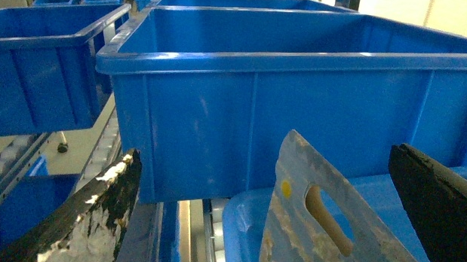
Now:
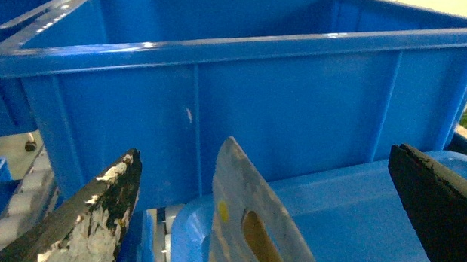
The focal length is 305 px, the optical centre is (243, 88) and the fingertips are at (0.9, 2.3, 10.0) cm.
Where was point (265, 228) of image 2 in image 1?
[326, 198]
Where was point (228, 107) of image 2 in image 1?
[278, 112]
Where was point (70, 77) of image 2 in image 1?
[154, 77]
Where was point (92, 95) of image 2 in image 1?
[170, 93]
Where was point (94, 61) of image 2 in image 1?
[178, 65]
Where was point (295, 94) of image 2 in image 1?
[335, 104]
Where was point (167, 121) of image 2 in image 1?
[227, 120]
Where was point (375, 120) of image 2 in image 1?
[406, 134]
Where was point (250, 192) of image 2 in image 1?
[314, 170]
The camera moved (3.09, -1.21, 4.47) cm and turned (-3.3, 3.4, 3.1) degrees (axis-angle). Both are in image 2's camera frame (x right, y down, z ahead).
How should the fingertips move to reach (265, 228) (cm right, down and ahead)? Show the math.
In image 1: (326, 198)
Lens distortion: small
Without the rotation = (326, 198) rotated by (3.3, -3.4, -3.1) degrees = (311, 173)
Shift in y = 173 − 228 = -55 px
Pixels from centre = 173 − 88 = 85 px
Depth = (focal length × move down − pixels from centre × move ahead) ÷ shift = (305 × (-1.21) − 85 × 4.47) ÷ (-55) = (-369.05 − 379.95) ÷ (-55) = -749 ÷ (-55) = 13.6 cm
Right of the camera = (x − centre x) × depth ÷ focal length = (265 − 243) × 13.6 ÷ 305 = 1.0 cm
Down from the camera = (y − centre y) × depth ÷ focal length = (228 − 88) × 13.6 ÷ 305 = 6.2 cm
Offset = (right, down, depth) − fingertips = (1.0, 6.2, 13.6) − (0.9, 2.3, 10.0) = (0.1, 3.9, 3.6) cm
Between the fingers? no
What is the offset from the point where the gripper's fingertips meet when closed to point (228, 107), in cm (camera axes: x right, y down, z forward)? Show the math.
In image 1: (278, 112)
Lens distortion: small
Without the rotation = (278, 112) rotated by (3.3, -3.4, -3.1) degrees = (260, 93)
Shift in x = 260 − 228 = 32 px
Pixels from centre = 260 − 243 = 17 px
Depth = (focal length × move right − pixels from centre × move ahead) ÷ shift = (305 × 3.09 − 17 × 4.47) ÷ 32 = (942.45 − 75.99) ÷ 32 = 866.46 ÷ 32 = 27.1 cm
Right of the camera = (x − centre x) × depth ÷ focal length = (228 − 243) × 27.1 ÷ 305 = -1.3 cm
Down from the camera = (y − centre y) × depth ÷ focal length = (107 − 88) × 27.1 ÷ 305 = 1.7 cm
Offset = (right, down, depth) − fingertips = (-1.3, 1.7, 27.1) − (0.9, 2.3, 10.0) = (-2.2, -0.6, 17.1) cm
Between the fingers? no
